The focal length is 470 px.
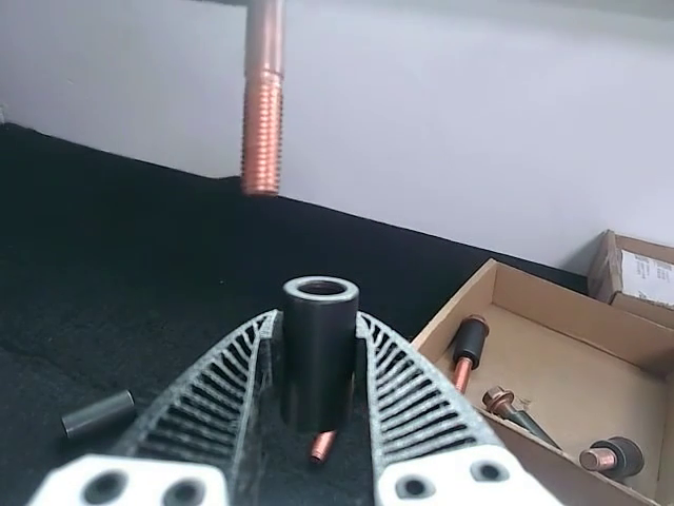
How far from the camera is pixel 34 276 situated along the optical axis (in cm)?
37.8

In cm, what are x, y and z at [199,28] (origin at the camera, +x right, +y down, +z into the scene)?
(-15.6, -23.7, 50.3)

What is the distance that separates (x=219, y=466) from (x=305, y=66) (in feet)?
1.497

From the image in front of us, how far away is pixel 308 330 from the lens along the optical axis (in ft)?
0.394

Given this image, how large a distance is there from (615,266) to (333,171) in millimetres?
287

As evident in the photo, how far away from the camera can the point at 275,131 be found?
4.68 inches

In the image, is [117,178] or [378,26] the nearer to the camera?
[378,26]

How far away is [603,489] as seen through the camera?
0.230 metres

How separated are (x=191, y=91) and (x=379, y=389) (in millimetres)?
524

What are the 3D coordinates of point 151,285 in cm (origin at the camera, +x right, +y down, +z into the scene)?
(-15.8, 2.5, 38.3)

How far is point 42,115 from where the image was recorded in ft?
2.129

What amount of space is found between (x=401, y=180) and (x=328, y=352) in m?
0.392

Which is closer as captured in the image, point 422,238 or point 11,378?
point 11,378

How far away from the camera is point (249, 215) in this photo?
505mm

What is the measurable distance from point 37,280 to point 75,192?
0.169 m

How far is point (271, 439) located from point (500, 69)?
0.348m

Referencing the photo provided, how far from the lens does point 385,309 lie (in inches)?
15.20

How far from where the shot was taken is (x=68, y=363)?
1.002ft

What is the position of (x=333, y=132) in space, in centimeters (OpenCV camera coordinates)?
(-1.5, -12.7, 50.0)

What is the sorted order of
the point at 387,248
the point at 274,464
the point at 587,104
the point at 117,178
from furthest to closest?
the point at 117,178 → the point at 387,248 → the point at 587,104 → the point at 274,464

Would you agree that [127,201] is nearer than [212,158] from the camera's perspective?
Yes

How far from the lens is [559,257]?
0.467 m

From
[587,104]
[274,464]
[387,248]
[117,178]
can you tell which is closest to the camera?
[274,464]
